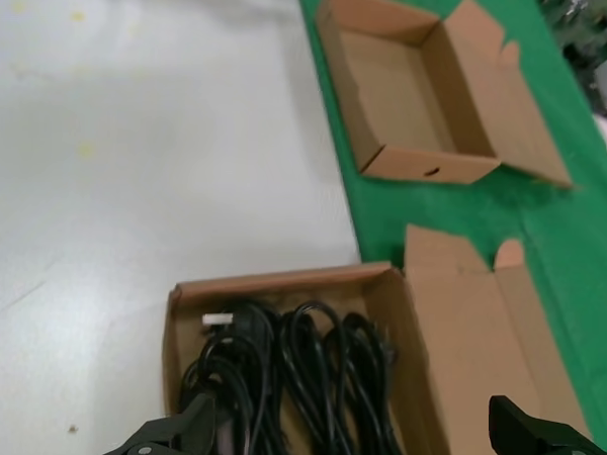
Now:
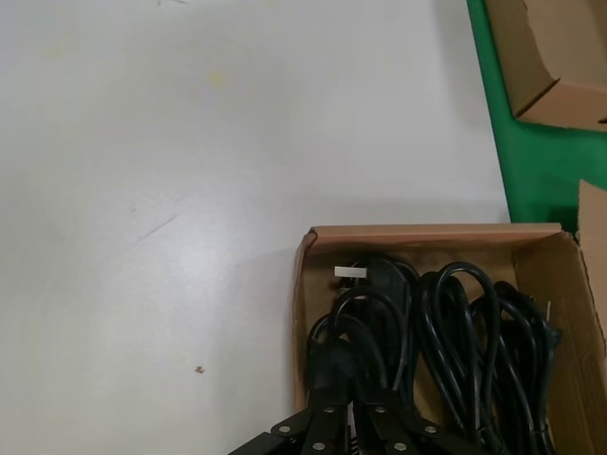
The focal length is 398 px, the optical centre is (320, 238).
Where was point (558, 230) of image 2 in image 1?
[389, 266]
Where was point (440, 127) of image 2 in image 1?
[297, 184]
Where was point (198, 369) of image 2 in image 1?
[71, 429]
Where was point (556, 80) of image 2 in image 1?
[383, 146]
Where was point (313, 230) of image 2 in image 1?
[178, 286]
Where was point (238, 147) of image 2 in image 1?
[108, 211]
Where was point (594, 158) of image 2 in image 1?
[424, 203]
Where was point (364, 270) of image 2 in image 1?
[230, 316]
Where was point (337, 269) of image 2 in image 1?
[205, 317]
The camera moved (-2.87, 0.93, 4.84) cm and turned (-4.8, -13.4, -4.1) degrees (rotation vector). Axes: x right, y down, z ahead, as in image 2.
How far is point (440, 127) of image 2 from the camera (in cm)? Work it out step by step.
In image 1: (297, 184)
Lens distortion: small
Corrected for the turn = (297, 184) rotated by (4.8, 13.4, 4.1) degrees = (396, 150)
Shift in x = 396 - 440 = -44 px
Pixels from centre = 396 - 320 = 76 px
Depth = (focal length * move right - pixels from centre * move ahead) / shift = (398 * (-2.87) - 76 * 4.84) / (-44) = (-1142.26 - 367.84) / (-44) = -1510.1 / (-44) = 34.3 cm
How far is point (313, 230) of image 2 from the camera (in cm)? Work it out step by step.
In image 1: (178, 286)
Lens distortion: small
Corrected for the turn = (178, 286) rotated by (4.8, 13.4, 4.1) degrees = (275, 244)
Shift in x = 275 - 313 = -38 px
Pixels from centre = 275 - 320 = -45 px
Depth = (focal length * move right - pixels from centre * move ahead) / shift = (398 * (-2.87) - (-45) * 4.84) / (-38) = (-1142.26 - (-217.8)) / (-38) = -924.46 / (-38) = 24.3 cm
